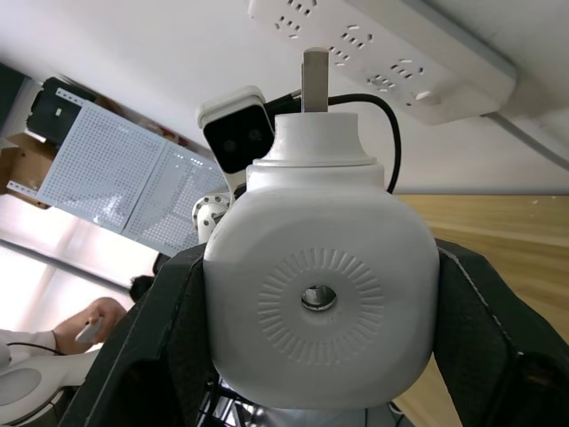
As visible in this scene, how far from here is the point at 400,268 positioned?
0.261ft

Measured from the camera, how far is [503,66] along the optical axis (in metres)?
0.216

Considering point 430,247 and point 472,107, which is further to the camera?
point 472,107

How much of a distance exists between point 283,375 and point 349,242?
38 mm

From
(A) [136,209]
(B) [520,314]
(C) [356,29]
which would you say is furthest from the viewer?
(A) [136,209]

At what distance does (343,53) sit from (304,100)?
17.4 cm

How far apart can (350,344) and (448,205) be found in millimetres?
480

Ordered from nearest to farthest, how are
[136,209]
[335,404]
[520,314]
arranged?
[520,314] < [335,404] < [136,209]

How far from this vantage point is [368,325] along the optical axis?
8.3cm

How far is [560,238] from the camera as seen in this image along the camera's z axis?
0.334 meters

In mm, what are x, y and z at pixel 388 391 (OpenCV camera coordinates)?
(26, 45, 85)

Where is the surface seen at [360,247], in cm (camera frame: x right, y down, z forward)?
(1.7, 0.8, 7.9)

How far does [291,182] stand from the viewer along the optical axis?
0.086 m

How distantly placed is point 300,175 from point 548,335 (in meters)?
0.058

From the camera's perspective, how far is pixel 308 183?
85 millimetres

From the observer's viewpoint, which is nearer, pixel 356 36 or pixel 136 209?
pixel 356 36

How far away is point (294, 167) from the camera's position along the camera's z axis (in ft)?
0.282

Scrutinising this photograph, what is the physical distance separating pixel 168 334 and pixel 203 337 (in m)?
0.022

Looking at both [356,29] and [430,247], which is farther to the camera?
[356,29]

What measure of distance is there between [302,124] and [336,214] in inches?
0.97

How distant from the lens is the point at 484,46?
0.700 feet

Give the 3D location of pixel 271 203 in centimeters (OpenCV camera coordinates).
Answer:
(-0.3, -0.2, 8.1)

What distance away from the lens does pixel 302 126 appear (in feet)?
0.284
